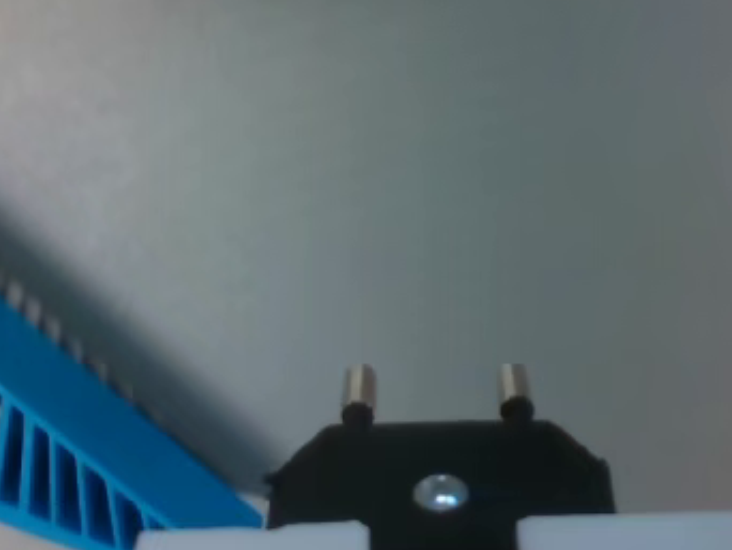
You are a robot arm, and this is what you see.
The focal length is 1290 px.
How far does the surface at (373, 210) lie from the point of view of this shot?
[A] 0.50 metres
[B] 0.29 metres
[C] 0.17 metres
[D] 0.10 metres
[B] 0.29 metres

Can you tell how far the surface at (202, 371) is from the camera?
[A] 0.07 metres
[B] 0.31 metres
[C] 0.15 metres
[B] 0.31 metres

camera to the surface at (332, 386) distance pls
[A] 0.11 metres
[B] 0.53 metres
[C] 0.31 metres
[D] 0.18 metres
[C] 0.31 metres

Length of the straight line joining the surface at (285, 193) and the surface at (373, 210)? Roughly is fine.
0.02 metres

How far from the camera would you say the surface at (285, 193) is?
[A] 0.29 metres
[B] 0.14 metres
[A] 0.29 metres

Tell me if the surface at (20, 536) is farther away than the surface at (471, 82).
[A] No
[B] Yes
[B] Yes

